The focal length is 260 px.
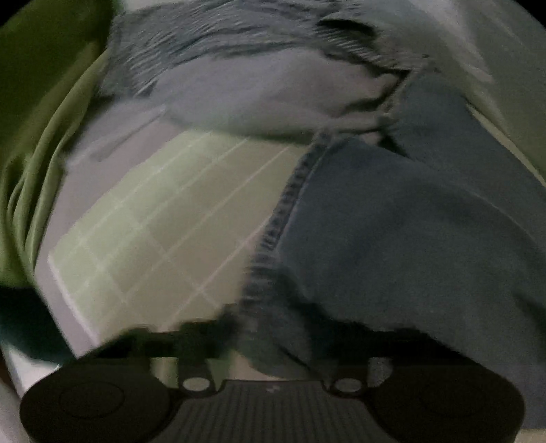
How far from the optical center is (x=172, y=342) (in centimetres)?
7.6

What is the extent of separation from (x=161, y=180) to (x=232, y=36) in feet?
0.645

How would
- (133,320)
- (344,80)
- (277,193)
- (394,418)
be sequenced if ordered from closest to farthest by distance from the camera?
1. (394,418)
2. (133,320)
3. (277,193)
4. (344,80)

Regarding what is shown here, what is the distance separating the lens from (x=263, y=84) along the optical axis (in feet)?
0.779

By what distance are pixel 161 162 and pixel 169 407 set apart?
20.9 cm

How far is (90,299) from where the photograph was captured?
14.7cm

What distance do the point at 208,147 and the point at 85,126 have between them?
193 mm

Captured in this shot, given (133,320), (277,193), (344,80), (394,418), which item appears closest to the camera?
(394,418)

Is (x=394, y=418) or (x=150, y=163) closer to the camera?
(x=394, y=418)

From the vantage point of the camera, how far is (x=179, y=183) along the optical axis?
201 mm

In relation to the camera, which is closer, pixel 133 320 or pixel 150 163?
pixel 133 320

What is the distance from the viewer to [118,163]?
0.213 meters

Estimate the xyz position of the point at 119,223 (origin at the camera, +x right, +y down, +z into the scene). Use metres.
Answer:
(-0.123, -0.001, 0.180)

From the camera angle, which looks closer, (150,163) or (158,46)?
(150,163)

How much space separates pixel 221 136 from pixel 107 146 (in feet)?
0.424

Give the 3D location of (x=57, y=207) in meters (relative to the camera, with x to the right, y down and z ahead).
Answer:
(-0.212, -0.021, 0.186)

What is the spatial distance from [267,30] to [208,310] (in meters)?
0.302

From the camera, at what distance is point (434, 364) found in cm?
5.6

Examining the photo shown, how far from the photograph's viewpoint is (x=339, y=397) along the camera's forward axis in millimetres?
51

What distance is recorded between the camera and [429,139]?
0.777ft

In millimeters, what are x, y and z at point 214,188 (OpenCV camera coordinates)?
(-46, -26, 198)

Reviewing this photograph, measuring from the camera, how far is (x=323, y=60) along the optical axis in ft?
0.809

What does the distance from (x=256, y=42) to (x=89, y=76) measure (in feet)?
0.734
